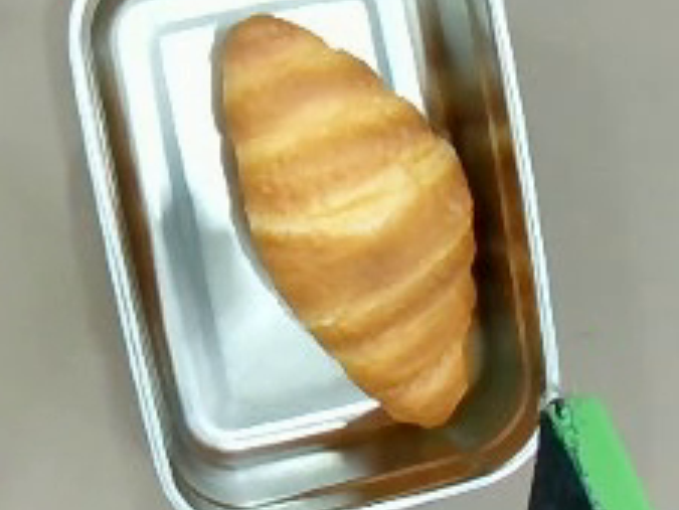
- Quick check: width of the bread at (354, 191)?
- 67 mm
- How long would the bread at (354, 191) be if I held it up to a ruler?
- 129 mm
